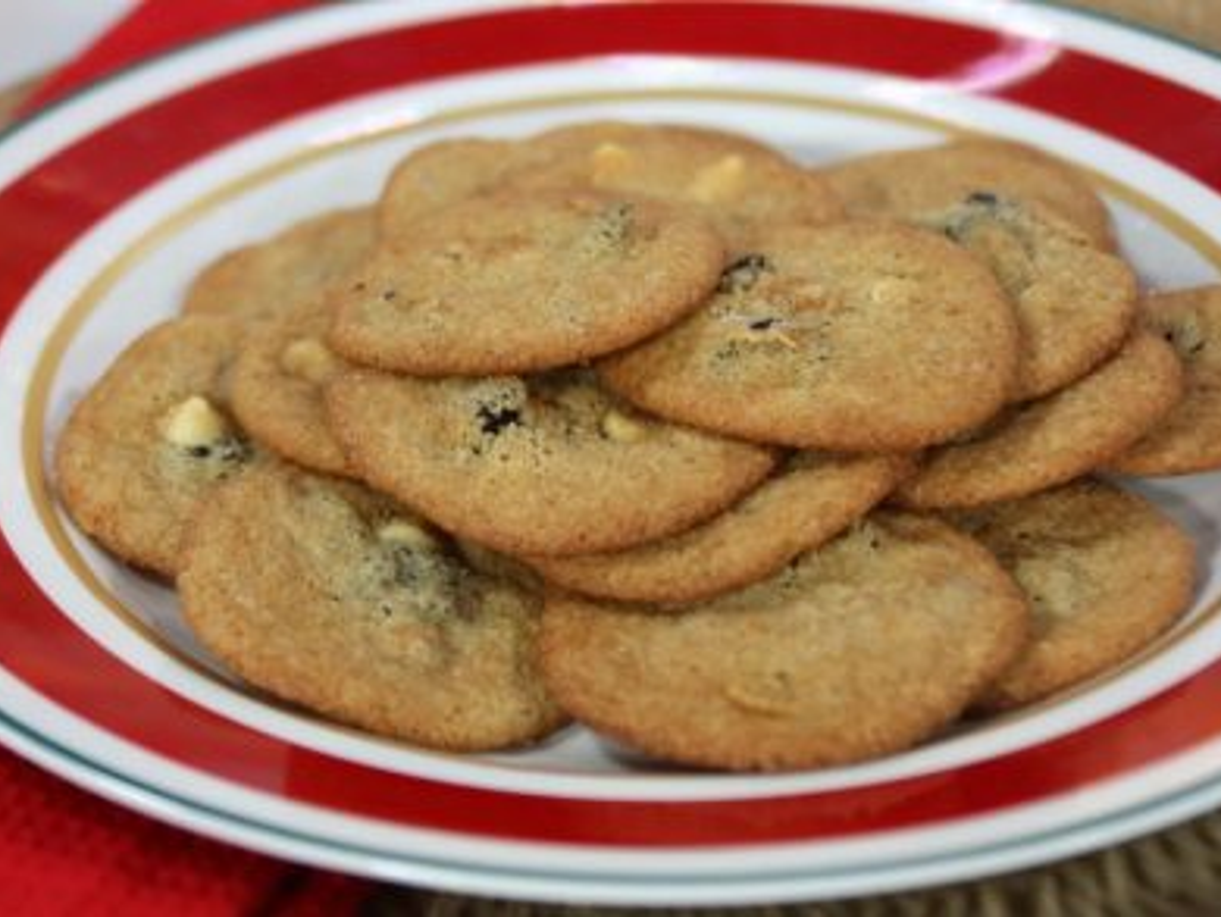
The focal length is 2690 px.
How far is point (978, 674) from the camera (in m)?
0.343
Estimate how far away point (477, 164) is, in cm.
45.2
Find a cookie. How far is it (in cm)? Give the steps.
Pixel: (799, 652)
Edge pixels: (555, 696), (1025, 614)
Size in the image = √((1025 - 555)² + (696 - 614)²) = 477 px
Actual size ≈ 6.2 cm
Distance = focal length × actual size / size in the image = 2690 × 6.2 / 477 = 35.0 cm
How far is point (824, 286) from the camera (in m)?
0.389
